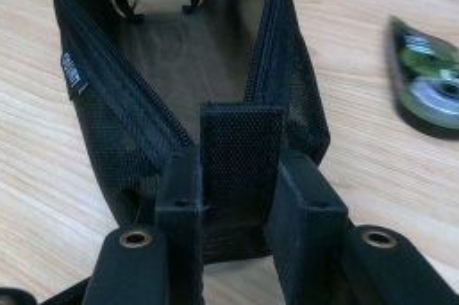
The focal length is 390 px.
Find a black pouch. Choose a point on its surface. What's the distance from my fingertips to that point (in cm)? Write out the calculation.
Where the fingertips would meet: at (226, 184), depth ≈ 11.2 cm
Black pouch: at (190, 75), depth ≈ 22.5 cm
Forward = object depth - fingertip depth = 22.5 - 11.2 = 11.3 cm
Right of the fingertips ≈ -1.2 cm
Down from the fingertips ≈ -5.6 cm
Straight-line distance = sqrt(forward^2 + right^2 + down^2) = sqrt(11.3^2 + (-1.2)^2 + (-5.6)^2) = 12.7 cm
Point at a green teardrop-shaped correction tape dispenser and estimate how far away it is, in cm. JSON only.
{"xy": [450, 97], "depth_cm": 19.1}
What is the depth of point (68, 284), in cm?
14.8
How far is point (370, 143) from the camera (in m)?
0.192
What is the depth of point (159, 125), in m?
0.105
